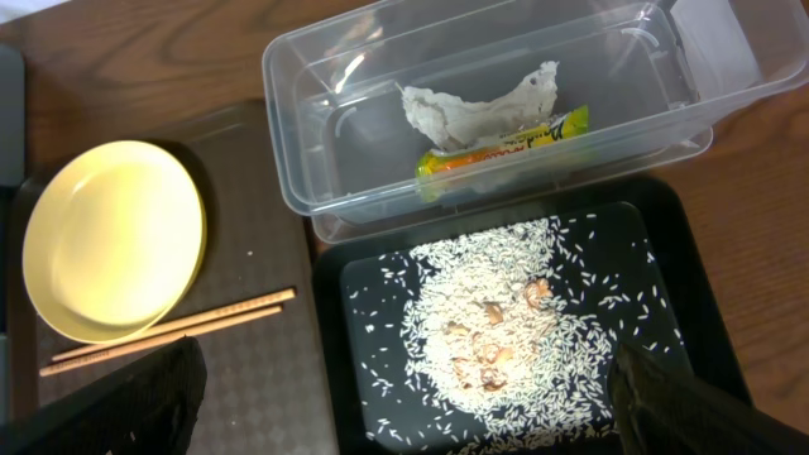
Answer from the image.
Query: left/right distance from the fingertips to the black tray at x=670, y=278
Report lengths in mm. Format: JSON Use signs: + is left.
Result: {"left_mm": -201}
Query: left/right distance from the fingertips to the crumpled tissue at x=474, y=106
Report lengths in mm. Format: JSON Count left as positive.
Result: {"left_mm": -59}
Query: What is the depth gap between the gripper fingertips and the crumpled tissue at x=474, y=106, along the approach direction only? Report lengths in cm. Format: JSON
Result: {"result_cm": 27.5}
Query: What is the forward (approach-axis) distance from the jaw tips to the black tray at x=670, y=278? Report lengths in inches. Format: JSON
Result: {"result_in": 7.5}
